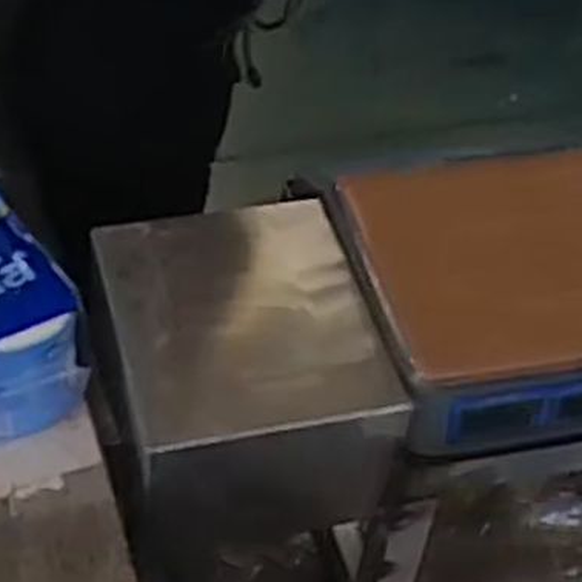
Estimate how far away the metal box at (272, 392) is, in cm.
94.6
